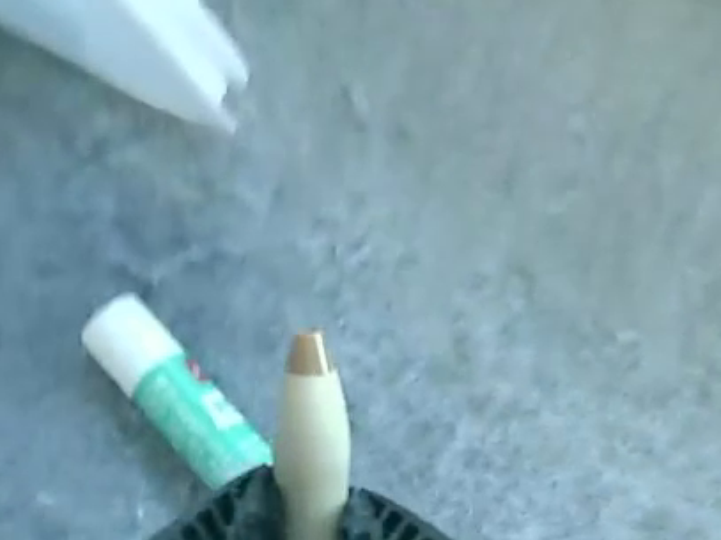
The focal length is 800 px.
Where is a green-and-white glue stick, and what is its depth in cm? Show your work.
Pixel: (124, 339)
Endpoints: (149, 417), (200, 372)
Span in the image = sqrt((200 - 149)^2 + (417 - 372)^2) = 68 px
True span: about 1.9 cm
Depth = focal length * true span / span in the image = 800 * 1.9 / 68 = 22.4 cm
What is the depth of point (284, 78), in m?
0.275
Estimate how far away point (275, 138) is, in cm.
26.7
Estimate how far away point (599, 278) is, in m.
0.279
